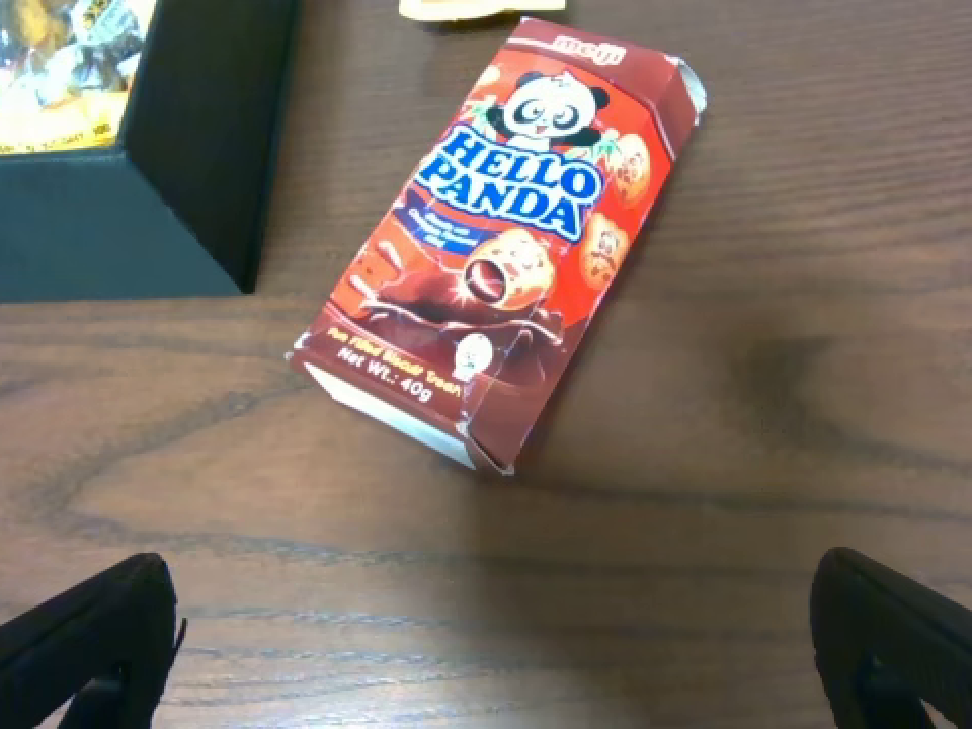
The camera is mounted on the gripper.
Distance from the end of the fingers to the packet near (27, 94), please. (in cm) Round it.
23 centimeters
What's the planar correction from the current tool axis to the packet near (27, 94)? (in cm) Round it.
Left by 15 centimeters / up by 6 centimeters
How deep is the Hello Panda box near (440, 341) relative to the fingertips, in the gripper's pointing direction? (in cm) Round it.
9 centimeters
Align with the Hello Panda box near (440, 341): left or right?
Left
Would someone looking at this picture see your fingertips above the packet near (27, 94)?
No
